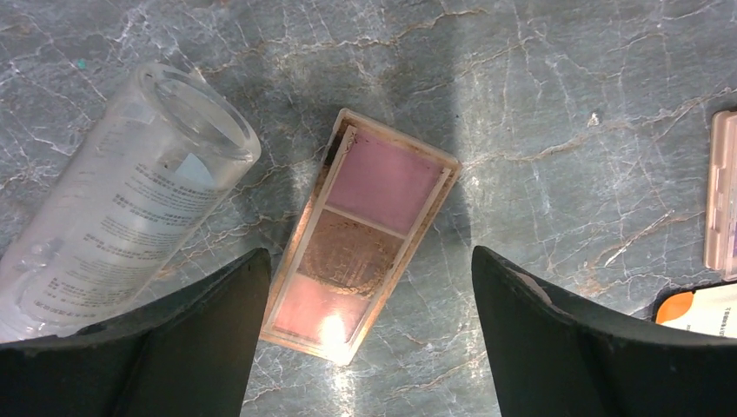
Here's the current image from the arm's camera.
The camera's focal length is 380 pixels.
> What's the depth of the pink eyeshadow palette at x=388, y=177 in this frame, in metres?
About 0.137 meters
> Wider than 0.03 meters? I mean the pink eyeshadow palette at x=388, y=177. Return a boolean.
True
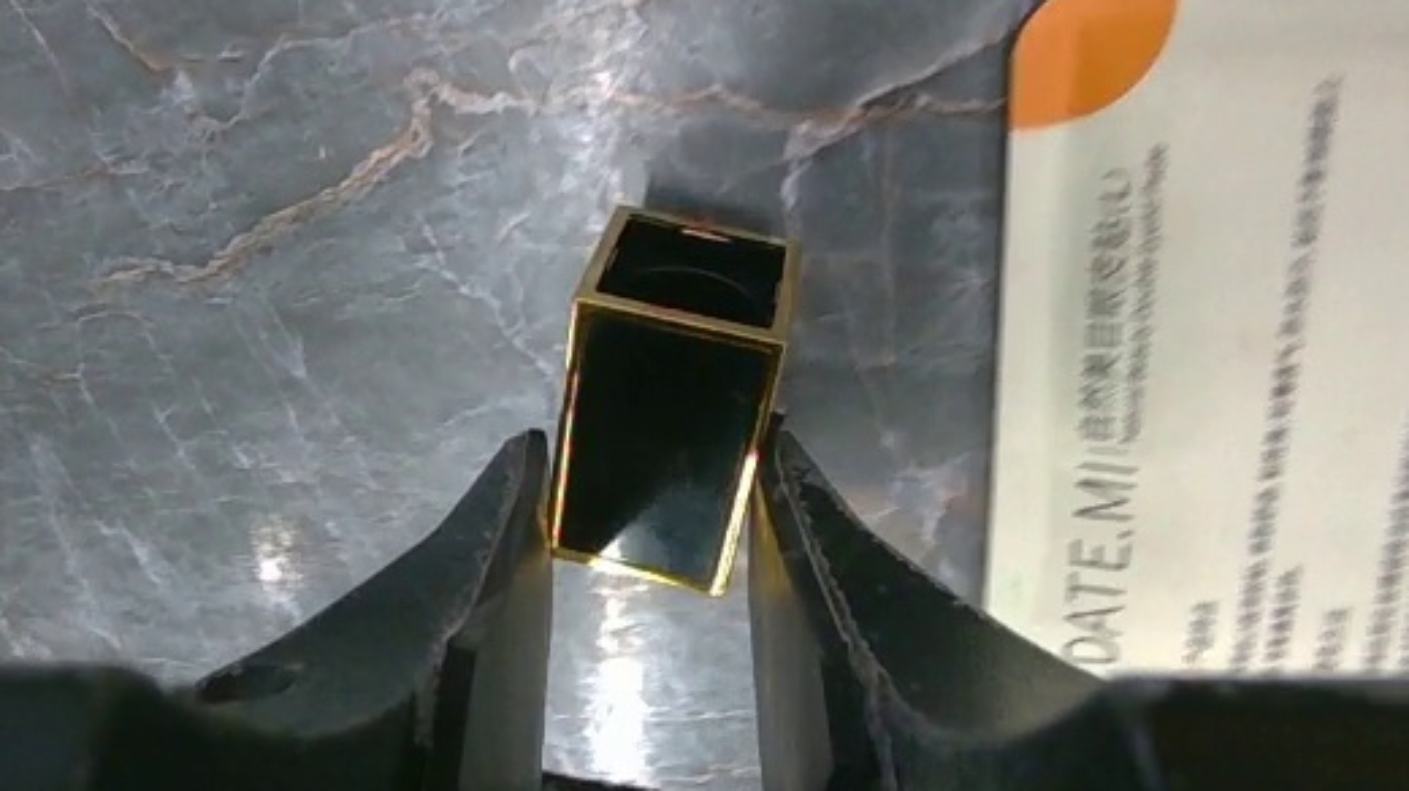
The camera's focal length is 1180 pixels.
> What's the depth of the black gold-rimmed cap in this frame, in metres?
About 0.128 meters
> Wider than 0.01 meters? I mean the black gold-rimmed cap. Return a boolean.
True
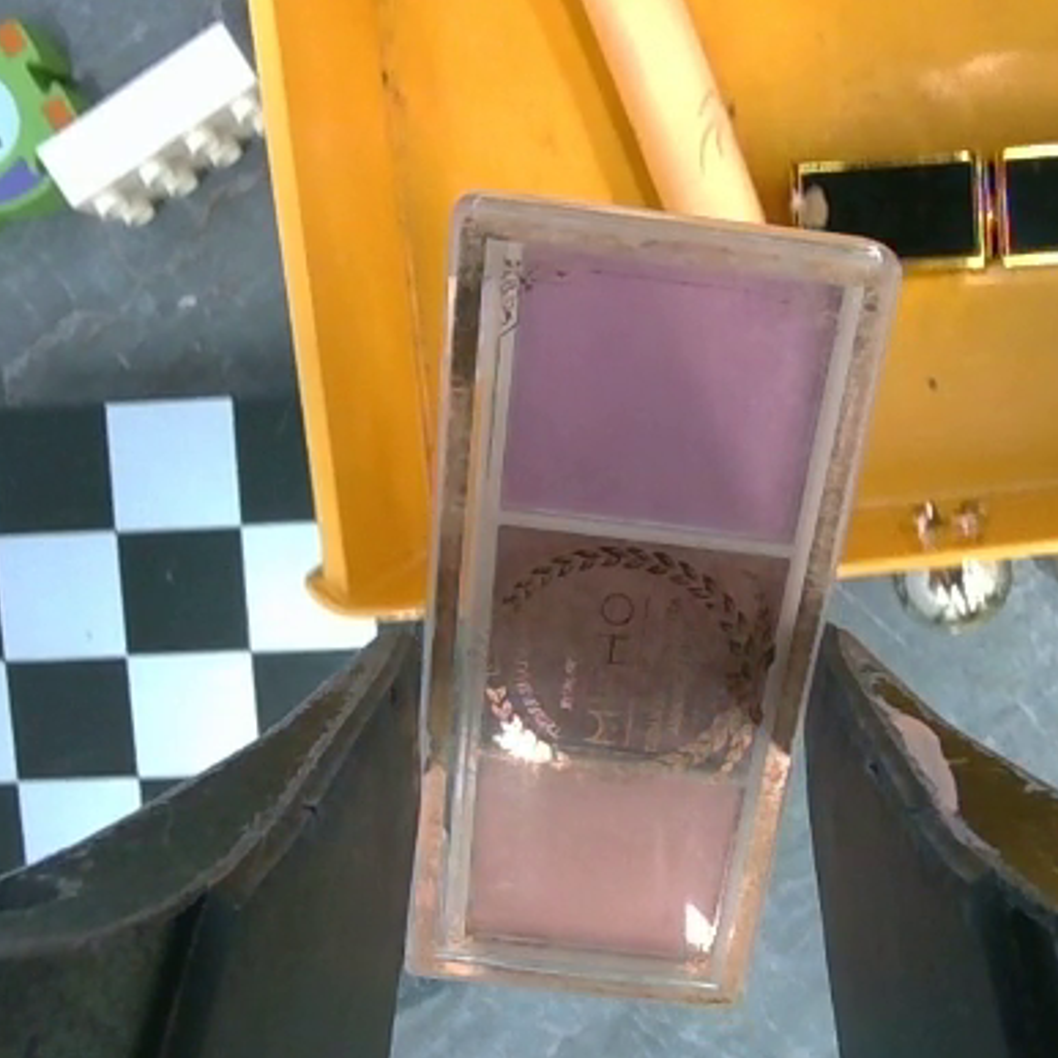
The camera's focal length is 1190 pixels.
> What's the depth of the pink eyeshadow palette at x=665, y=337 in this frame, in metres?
About 0.123 meters
